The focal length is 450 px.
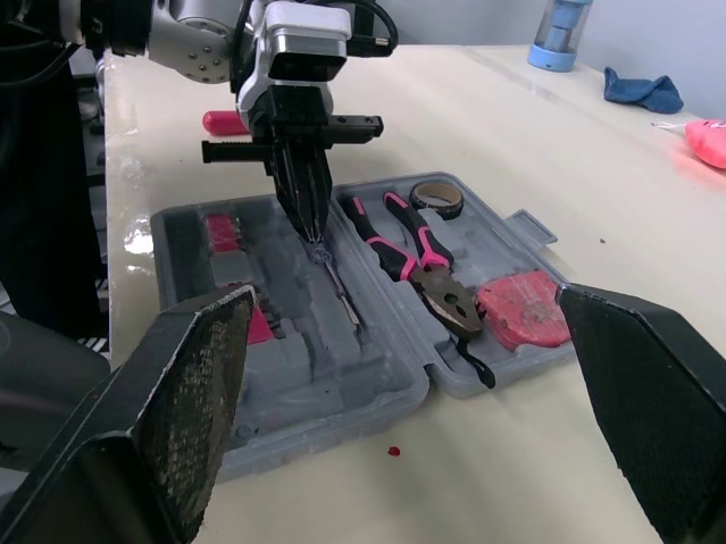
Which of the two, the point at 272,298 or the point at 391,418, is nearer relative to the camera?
the point at 391,418

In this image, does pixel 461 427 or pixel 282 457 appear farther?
pixel 461 427

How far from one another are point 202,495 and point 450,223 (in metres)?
0.305

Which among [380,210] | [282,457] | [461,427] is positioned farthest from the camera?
[380,210]

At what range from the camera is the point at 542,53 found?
2.444ft

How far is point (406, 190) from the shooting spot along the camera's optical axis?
1.220 ft

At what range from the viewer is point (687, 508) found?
0.062 metres

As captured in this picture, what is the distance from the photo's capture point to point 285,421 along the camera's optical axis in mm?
215

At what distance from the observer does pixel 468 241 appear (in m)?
0.335

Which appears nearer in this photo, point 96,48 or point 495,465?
point 495,465

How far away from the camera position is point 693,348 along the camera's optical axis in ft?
0.217

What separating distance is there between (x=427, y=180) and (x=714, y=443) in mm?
341

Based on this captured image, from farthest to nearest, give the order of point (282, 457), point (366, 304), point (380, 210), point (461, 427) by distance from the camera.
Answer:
1. point (380, 210)
2. point (366, 304)
3. point (461, 427)
4. point (282, 457)

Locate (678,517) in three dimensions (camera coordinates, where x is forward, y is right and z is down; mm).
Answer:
(64, 46, 36)

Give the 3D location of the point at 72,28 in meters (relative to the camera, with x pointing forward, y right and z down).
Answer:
(0.284, -0.189, -0.158)

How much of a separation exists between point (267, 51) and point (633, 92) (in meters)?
0.617

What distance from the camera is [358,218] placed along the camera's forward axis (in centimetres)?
32.7

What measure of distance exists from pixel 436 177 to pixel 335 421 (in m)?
0.249

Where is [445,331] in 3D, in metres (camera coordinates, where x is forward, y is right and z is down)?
(0.252, 0.047, 0.034)

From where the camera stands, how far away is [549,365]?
0.794ft

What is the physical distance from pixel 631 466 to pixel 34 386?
385 millimetres

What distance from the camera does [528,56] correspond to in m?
0.782

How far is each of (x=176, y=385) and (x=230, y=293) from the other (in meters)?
0.029
